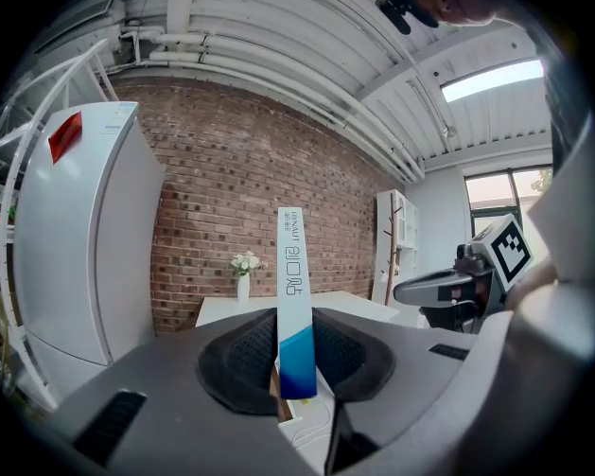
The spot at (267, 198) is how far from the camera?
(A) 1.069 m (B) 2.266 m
A
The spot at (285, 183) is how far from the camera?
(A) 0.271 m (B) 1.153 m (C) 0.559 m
B
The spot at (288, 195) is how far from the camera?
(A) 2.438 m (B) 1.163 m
B
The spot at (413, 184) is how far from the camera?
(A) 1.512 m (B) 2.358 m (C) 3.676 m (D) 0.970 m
B
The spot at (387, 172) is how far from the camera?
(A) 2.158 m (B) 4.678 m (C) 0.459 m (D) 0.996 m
A
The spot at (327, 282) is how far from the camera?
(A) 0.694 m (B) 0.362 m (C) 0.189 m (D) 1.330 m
D
